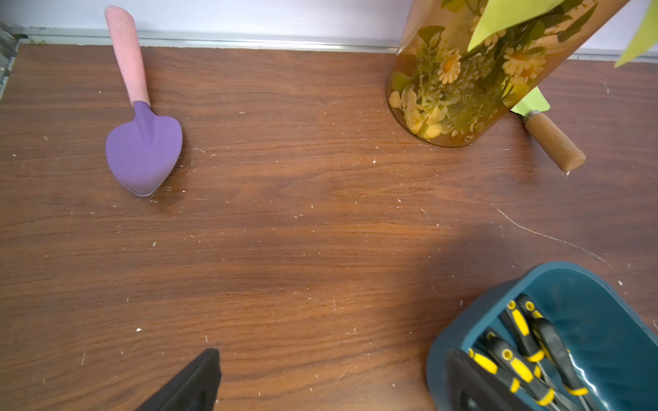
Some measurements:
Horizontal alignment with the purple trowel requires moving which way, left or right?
Left
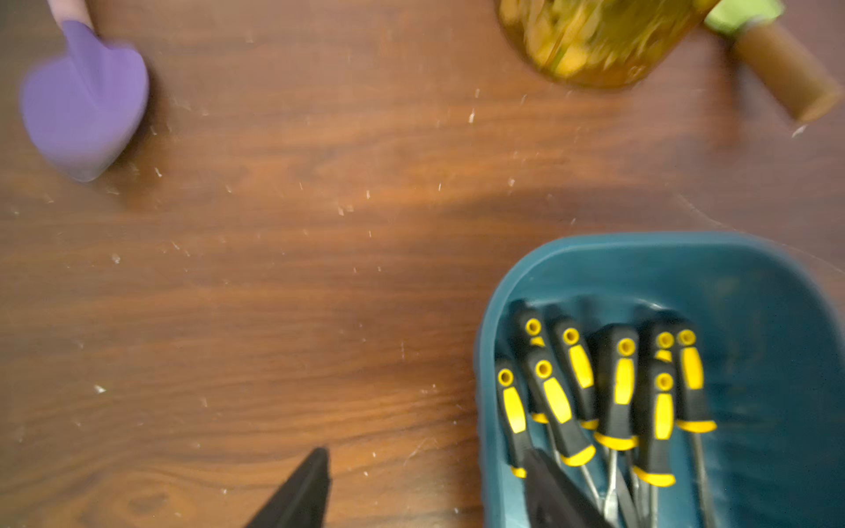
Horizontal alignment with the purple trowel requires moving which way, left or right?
Left
